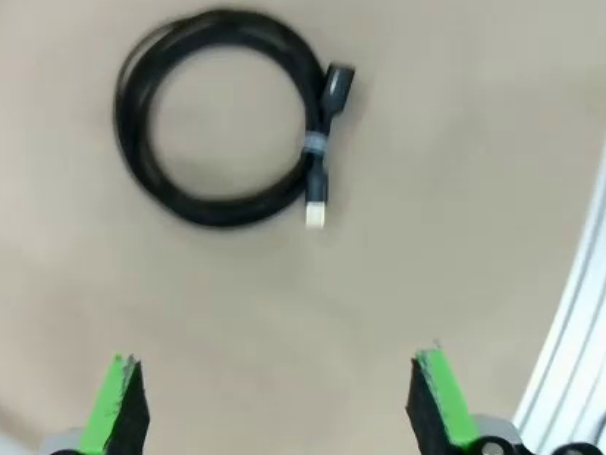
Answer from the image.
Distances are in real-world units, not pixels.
- What's the distance between the spot at pixel x=590, y=154 and the spot at pixel x=15, y=165? Tell me briefly.
- Close to 42.8 cm.
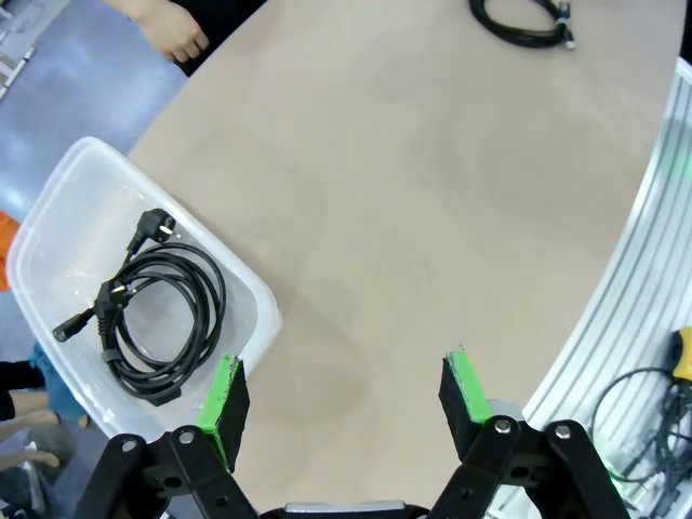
- What's the distance between the spot at pixel x=58, y=17 and the spot at pixel x=374, y=359? Tell me briefly.
- Close to 322.1 cm.
